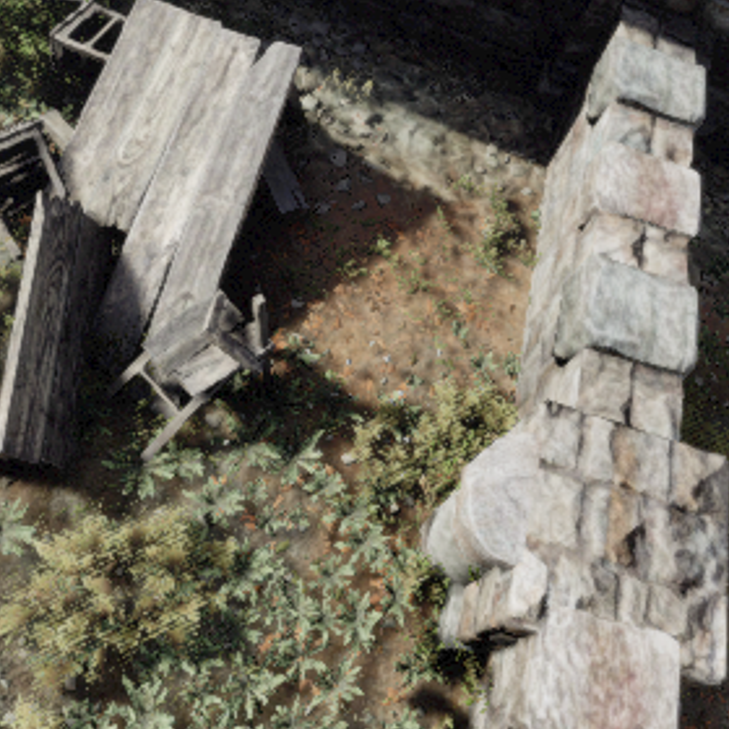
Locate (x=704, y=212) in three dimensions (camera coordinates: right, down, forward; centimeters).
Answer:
(353, -160, 814)

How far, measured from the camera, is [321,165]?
24.2ft

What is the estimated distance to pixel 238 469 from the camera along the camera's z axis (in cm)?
601

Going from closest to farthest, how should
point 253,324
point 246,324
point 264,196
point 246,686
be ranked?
1. point 246,686
2. point 253,324
3. point 246,324
4. point 264,196

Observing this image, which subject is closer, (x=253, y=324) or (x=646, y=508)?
(x=646, y=508)

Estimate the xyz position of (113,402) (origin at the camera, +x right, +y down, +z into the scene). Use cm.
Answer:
(-169, 19, 610)

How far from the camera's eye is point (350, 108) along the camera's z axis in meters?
7.74

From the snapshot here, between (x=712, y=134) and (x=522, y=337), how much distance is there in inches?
139

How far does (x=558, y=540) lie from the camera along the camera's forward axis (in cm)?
486

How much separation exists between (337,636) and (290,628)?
12.1 inches

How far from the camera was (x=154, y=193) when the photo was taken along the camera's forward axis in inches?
249

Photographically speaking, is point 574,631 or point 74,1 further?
point 74,1

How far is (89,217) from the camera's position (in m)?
6.31

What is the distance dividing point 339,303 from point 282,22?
10.6ft

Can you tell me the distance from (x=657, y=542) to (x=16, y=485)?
3.99 meters

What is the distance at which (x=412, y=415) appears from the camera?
21.2 feet

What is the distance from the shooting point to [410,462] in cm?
620

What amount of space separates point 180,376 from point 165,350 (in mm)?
211

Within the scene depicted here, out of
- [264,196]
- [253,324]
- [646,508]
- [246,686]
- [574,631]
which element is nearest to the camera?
[574,631]

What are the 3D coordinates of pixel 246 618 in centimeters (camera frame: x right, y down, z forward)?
(-70, 151, 566)

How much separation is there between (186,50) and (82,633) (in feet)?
13.6

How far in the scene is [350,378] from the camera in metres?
6.55
